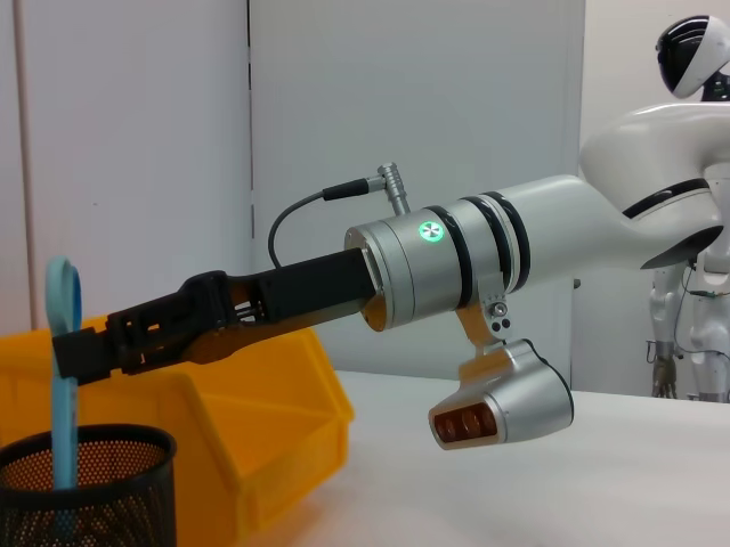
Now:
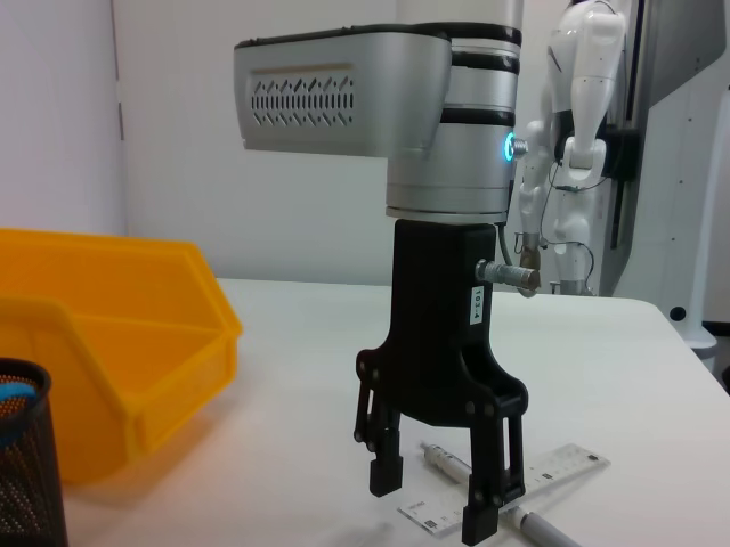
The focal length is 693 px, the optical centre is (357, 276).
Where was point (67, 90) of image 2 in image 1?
[208, 193]
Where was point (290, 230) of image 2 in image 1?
[405, 325]
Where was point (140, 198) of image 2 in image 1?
hidden
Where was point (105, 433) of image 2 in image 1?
[219, 507]
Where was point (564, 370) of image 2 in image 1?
[700, 480]
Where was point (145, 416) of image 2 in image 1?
[257, 492]
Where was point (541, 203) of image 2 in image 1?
[674, 309]
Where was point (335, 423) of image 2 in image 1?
[447, 519]
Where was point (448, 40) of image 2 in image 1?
moved
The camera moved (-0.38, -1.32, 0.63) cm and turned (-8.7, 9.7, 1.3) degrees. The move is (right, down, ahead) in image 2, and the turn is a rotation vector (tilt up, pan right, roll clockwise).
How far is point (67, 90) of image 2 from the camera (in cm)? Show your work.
Match in image 1: (208, 193)
Lens distortion: small
Corrected for the turn = (208, 193) rotated by (8.7, -9.7, -1.3) degrees = (69, 81)
Shift in y = 81 − 90 = -9 px, too small to triangulate
Depth ≈ 71.9 cm
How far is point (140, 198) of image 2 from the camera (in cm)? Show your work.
Match in image 1: hidden, so can't triangulate
Depth ≈ 86.3 cm
